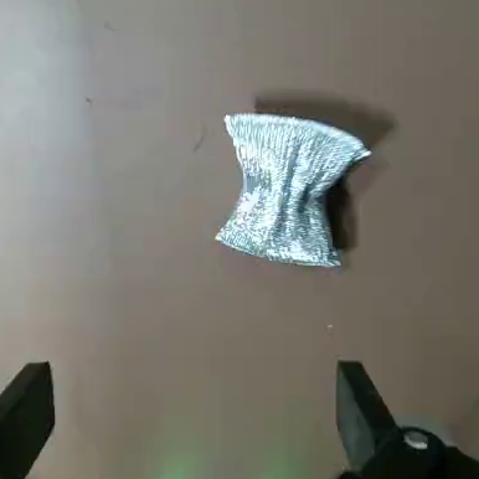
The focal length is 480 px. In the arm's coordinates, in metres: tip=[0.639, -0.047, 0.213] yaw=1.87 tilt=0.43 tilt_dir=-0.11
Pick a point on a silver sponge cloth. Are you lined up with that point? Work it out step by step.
Silver sponge cloth: at (290, 158)
Where the gripper would land: (264, 138)
Error right in the picture ~ 0.019 m
Error up in the picture ~ -0.011 m
Picture right, in the arm's axes = (cos(yaw), sin(yaw)) = (cos(1.87), sin(1.87)) = (-0.295, 0.956)
Picture up, in the arm's axes = (-sin(yaw), cos(yaw)) = (-0.956, -0.295)
Move = error right * picture right + error up * picture up = 0.019 * (-0.295, 0.956) + (-0.011) * (-0.956, -0.295) = (0.005, 0.021) m
Target = tip + move = (0.639, -0.047) + (0.005, 0.021) = (0.644, -0.026) m
Distance to move = sqrt(0.005**2 + 0.021**2) = 0.022 m
Lined up (within 0.02 m)? 0.022 >= 0.02, so no
